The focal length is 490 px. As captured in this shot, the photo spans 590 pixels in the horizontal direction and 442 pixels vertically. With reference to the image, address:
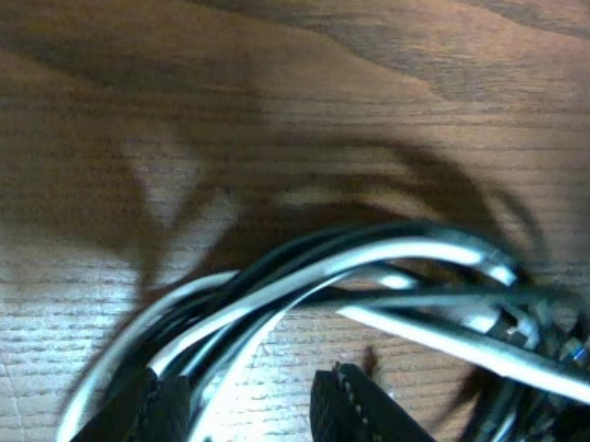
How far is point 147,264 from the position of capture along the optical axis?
117 millimetres

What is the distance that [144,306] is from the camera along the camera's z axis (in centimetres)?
12.0

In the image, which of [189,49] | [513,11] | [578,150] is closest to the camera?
[189,49]

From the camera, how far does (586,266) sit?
0.165 meters

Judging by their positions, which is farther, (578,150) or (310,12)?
(578,150)

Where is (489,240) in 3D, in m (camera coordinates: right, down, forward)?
(0.056, 0.006, 0.149)

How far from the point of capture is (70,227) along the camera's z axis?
4.27 inches

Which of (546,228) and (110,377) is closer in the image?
(110,377)

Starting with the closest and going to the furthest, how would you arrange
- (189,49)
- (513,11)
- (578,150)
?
(189,49), (513,11), (578,150)

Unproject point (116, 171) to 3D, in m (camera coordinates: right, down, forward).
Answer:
(-0.041, -0.011, 0.108)

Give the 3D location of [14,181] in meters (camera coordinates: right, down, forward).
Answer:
(-0.062, -0.009, 0.102)

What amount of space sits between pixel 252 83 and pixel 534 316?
0.109 m

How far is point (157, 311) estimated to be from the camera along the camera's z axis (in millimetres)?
121

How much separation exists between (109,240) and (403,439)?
7.8 centimetres

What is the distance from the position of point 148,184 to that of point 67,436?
0.234ft

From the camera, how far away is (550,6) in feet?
0.438

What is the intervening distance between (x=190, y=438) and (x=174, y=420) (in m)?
0.047

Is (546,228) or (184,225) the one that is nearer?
(184,225)

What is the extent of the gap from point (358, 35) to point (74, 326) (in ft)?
0.323

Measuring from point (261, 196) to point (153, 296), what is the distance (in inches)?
1.45

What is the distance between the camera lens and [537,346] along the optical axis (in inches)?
6.13

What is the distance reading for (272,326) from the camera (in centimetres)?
13.2

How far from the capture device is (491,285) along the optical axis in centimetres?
14.9
